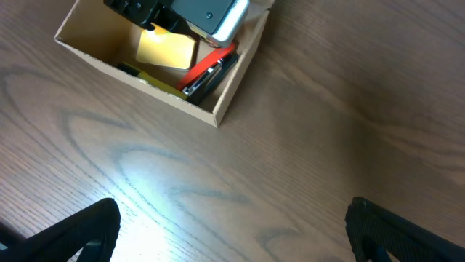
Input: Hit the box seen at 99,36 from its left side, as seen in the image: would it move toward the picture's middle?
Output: yes
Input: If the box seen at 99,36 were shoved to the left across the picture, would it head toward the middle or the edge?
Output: the edge
